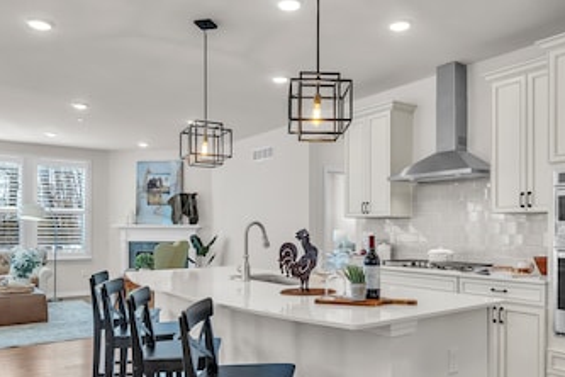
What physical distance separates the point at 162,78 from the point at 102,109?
165 cm

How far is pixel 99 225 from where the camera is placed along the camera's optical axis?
31.1ft

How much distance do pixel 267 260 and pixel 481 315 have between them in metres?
5.14

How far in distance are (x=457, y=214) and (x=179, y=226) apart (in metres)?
5.81

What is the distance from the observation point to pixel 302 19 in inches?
144

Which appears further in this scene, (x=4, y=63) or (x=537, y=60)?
(x=4, y=63)

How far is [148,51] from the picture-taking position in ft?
14.4

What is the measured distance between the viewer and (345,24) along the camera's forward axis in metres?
3.73

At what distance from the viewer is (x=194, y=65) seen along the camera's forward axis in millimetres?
4726

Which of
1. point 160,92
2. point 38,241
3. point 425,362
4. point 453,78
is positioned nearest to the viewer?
point 425,362

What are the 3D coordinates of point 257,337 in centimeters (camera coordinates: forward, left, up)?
(268, 14, -83)

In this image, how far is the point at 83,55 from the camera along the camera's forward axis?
4.50 meters

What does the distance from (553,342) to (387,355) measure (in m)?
1.93

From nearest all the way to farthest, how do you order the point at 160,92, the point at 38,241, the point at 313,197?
the point at 160,92 < the point at 313,197 < the point at 38,241

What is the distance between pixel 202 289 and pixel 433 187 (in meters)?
2.82

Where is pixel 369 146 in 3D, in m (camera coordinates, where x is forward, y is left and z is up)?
(5.12, -0.90, 0.41)

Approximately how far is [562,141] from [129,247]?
302 inches

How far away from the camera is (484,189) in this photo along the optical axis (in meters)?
4.28

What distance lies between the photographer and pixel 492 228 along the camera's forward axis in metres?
4.18

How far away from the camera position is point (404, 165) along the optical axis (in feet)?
16.3

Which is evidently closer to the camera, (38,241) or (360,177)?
(360,177)

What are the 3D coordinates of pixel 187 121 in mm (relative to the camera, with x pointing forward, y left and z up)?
(7089, 1305, 903)

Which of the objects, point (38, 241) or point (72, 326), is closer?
point (72, 326)
